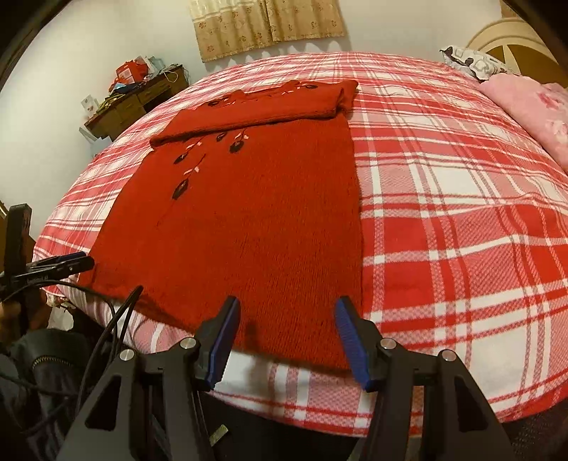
Query: Depth to the spot at pixel (100, 264), please. Round it.
Result: 20 cm
Query: Now find how far the spot at pixel (178, 394) is from the messy desk at (138, 103). Round it.
Result: 232 cm
Query: what's the gap in depth from the spot at pixel (269, 345) to the messy desk at (138, 103)
Round it.
Result: 124 cm
Query: Which sits in front relative to the camera, the spot at pixel (410, 155) or the spot at pixel (178, 394)?
Result: The spot at pixel (178, 394)
